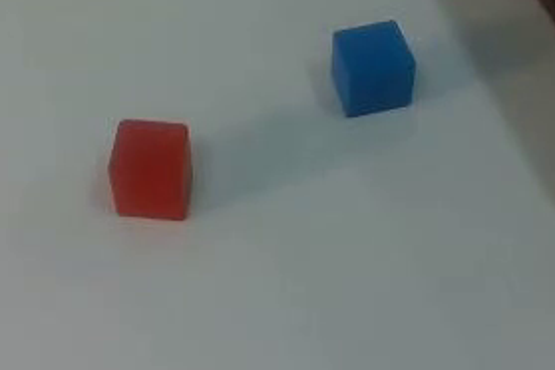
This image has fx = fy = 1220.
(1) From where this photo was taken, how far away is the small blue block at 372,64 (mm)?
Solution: Roughly 517 millimeters.
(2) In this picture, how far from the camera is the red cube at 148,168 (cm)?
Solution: Close to 47.9 centimeters.
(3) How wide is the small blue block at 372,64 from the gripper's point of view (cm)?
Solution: My estimate is 3.7 centimeters.
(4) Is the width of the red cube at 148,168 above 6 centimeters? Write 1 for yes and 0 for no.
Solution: 0
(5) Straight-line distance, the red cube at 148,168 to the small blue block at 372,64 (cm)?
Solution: It comes to 10.8 centimeters.
